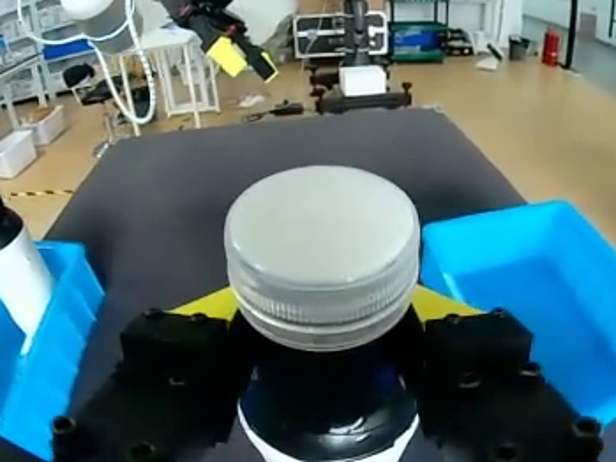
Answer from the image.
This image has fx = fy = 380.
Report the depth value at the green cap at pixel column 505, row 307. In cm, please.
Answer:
Green cap not visible
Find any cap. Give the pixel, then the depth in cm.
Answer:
column 323, row 247, 8.1 cm
